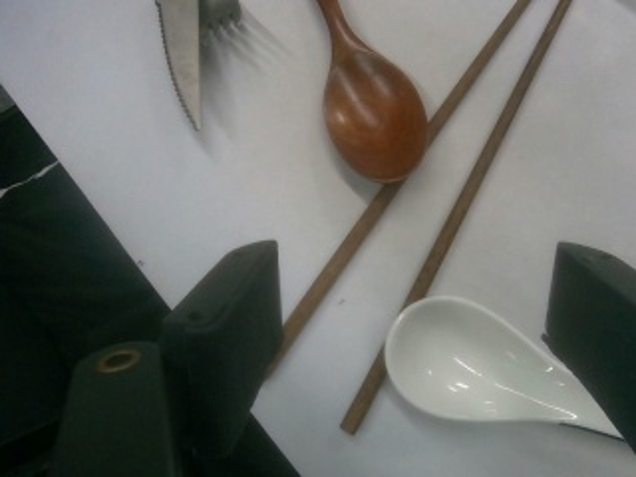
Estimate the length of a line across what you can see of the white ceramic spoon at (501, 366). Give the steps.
True size ~ 3.7 cm
Opposite edges: (497, 423), (505, 318)
Apparent size = sqrt((505 - 497)**2 + (423 - 318)**2) = 105 px
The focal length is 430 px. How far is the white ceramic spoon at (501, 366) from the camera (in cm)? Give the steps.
Depth = focal length * true size / apparent size = 430 * 3.7 / 105 = 15.2 cm
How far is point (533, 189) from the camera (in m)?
0.181
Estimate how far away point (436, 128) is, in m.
0.191
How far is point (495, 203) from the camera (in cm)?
18.1
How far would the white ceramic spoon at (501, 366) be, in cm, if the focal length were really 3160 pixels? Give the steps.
Depth = focal length * true size / apparent size = 3160 * 3.7 / 105 = 111.4 cm
